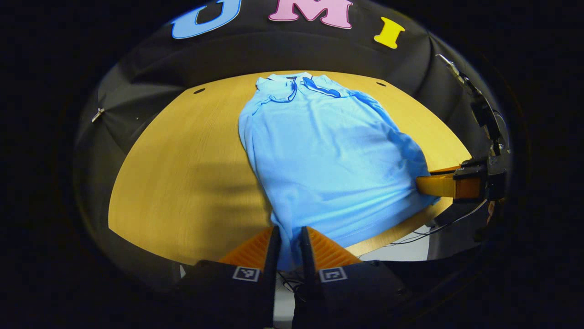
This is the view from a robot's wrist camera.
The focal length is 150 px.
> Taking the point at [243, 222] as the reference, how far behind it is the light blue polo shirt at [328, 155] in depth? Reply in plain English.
My estimate is 56 mm.
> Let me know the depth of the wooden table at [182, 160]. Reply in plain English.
199 mm.
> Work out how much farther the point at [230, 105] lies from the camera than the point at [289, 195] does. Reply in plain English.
The point at [230, 105] is farther by 153 mm.
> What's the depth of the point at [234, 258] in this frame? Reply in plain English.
Roughly 77 mm.
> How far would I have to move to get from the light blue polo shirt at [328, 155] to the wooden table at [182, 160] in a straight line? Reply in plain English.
The distance is about 238 mm.
